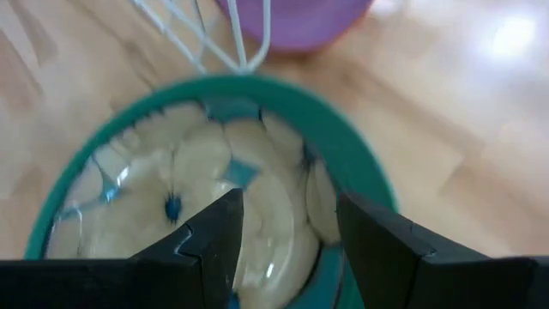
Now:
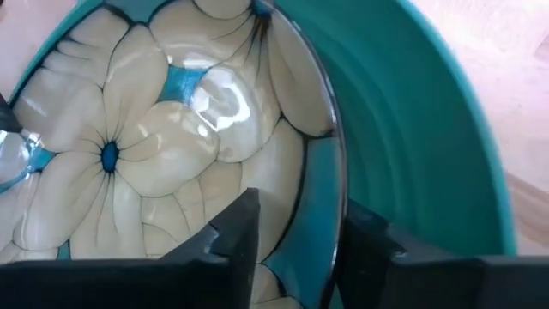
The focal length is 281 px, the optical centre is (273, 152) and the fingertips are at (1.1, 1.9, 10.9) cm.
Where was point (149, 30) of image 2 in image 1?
[223, 128]
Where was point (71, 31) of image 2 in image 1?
[163, 106]
